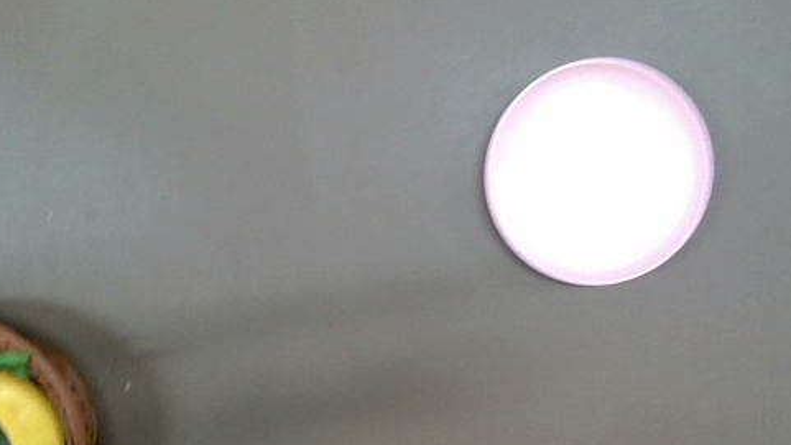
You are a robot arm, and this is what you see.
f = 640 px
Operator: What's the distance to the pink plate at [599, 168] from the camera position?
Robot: Roughly 57cm
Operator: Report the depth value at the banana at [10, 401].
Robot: Roughly 52cm
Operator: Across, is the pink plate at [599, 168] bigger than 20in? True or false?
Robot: False
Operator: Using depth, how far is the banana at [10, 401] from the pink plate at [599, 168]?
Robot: Roughly 54cm
